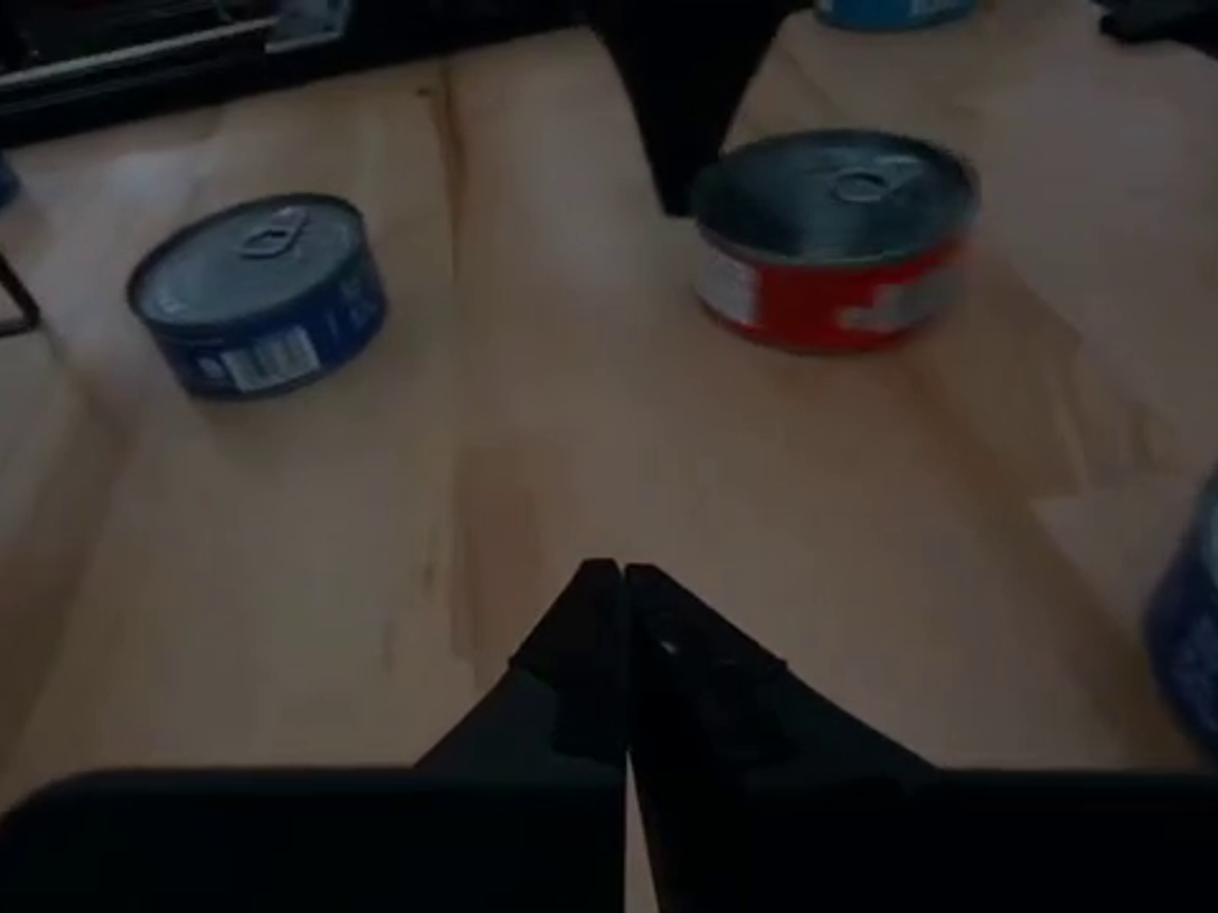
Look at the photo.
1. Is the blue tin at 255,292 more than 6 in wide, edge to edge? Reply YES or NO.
NO.
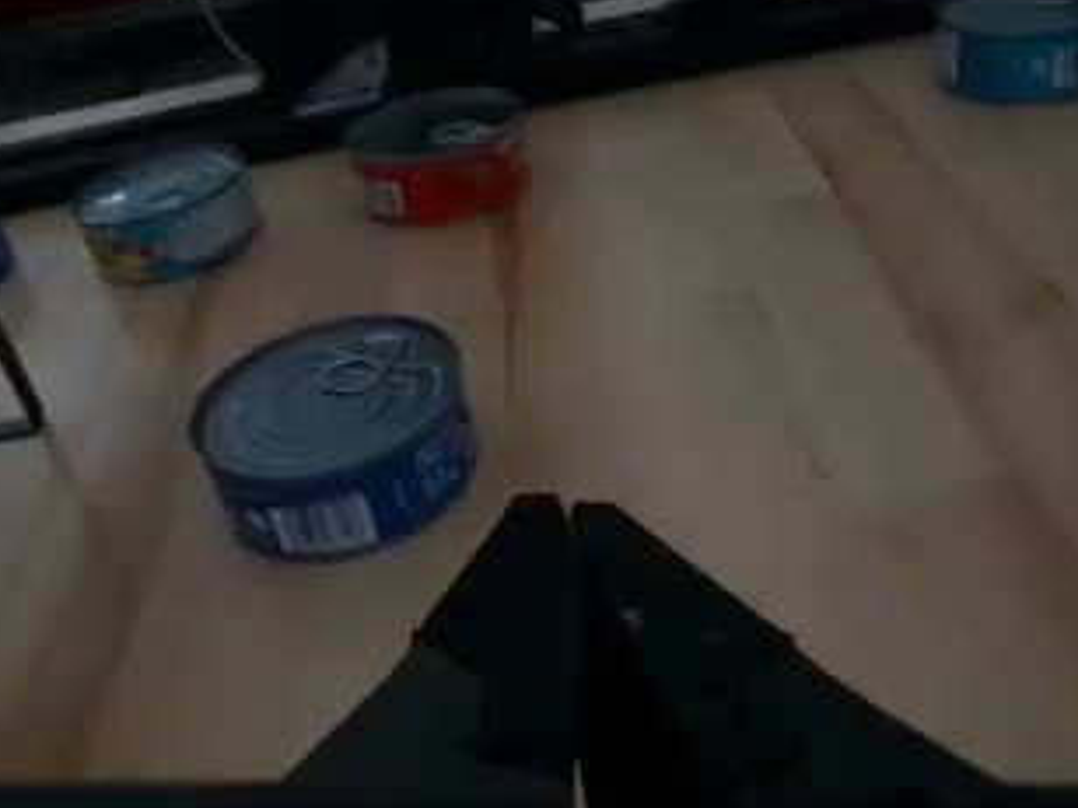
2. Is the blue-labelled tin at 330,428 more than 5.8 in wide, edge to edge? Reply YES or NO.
NO.
